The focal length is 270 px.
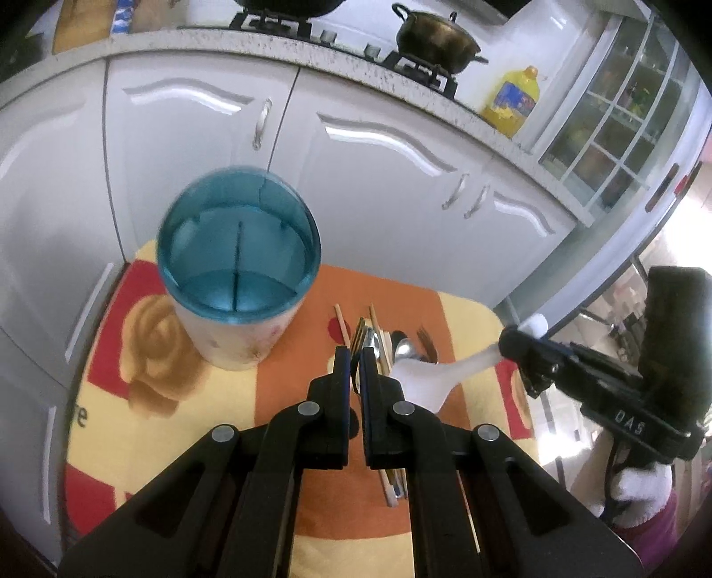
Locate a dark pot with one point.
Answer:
(436, 38)

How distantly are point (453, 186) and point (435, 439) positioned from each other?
0.622 metres

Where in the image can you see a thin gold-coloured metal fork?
[357, 340]

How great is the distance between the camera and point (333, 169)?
53.9 cm

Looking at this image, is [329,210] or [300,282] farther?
[329,210]

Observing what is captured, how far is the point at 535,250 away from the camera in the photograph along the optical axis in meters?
0.745

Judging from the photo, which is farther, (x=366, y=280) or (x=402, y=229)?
(x=402, y=229)

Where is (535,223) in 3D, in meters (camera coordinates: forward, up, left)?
(0.657, 0.199, -0.538)

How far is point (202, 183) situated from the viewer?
178mm

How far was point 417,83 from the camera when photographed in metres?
0.380

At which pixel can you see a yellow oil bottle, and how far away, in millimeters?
(511, 102), 711 millimeters

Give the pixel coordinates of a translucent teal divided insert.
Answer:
(237, 248)

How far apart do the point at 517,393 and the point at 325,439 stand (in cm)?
42.1

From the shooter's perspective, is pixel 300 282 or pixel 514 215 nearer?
pixel 300 282

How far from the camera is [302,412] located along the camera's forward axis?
0.077 m

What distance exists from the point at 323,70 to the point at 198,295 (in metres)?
0.447

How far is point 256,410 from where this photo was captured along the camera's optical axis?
0.225m

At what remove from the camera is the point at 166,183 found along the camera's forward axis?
51.3cm

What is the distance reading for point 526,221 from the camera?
2.145ft

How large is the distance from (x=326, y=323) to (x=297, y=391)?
9.2 cm

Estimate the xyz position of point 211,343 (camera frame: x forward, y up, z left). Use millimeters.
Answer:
(181, -38, 103)
